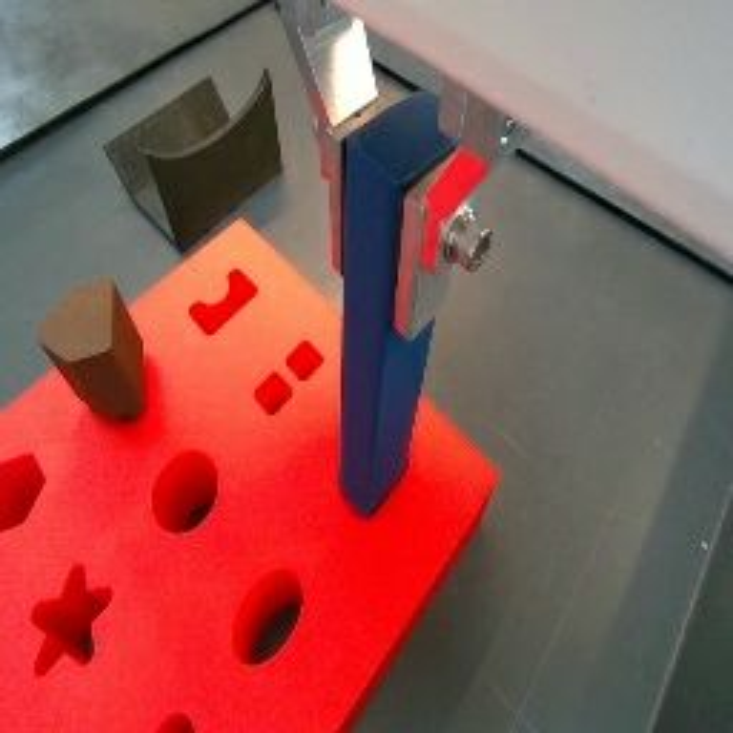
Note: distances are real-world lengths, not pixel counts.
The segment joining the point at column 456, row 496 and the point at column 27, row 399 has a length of 255 mm.
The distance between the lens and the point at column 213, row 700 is 195 mm.
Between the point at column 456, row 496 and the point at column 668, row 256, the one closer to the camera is the point at column 456, row 496.
